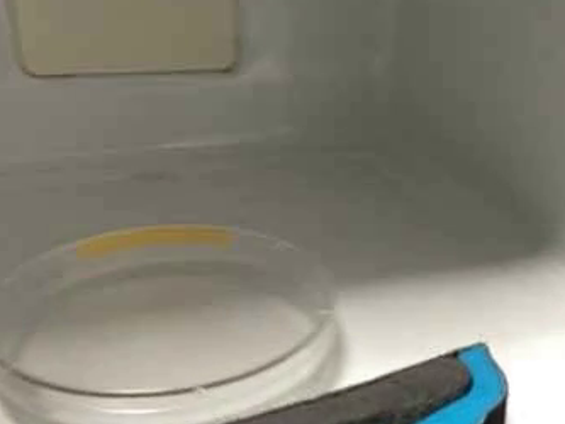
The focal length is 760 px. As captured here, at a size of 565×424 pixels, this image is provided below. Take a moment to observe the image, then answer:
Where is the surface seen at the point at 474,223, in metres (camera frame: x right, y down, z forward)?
(0.086, 0.005, 0.338)

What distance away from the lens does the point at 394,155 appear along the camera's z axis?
0.428 m

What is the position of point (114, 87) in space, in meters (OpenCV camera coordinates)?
(-0.086, -0.064, 0.415)

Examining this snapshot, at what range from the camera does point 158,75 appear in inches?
16.44

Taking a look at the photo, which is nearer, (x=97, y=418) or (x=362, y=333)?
(x=97, y=418)

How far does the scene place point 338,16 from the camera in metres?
0.428

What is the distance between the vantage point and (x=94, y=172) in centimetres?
41.2

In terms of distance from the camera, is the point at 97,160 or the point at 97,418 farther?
the point at 97,160

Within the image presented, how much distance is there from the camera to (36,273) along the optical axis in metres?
0.276

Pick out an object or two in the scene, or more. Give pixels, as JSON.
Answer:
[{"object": "clear round petri dish", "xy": [163, 329]}]

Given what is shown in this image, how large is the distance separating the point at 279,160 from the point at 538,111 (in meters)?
0.159

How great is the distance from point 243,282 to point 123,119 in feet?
0.572

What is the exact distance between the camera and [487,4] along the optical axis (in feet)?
1.112

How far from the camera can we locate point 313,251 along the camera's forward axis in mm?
316

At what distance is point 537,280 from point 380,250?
0.217 ft

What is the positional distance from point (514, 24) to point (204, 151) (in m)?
0.187

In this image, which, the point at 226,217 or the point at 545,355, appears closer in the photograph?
the point at 545,355

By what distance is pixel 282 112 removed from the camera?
0.442 metres
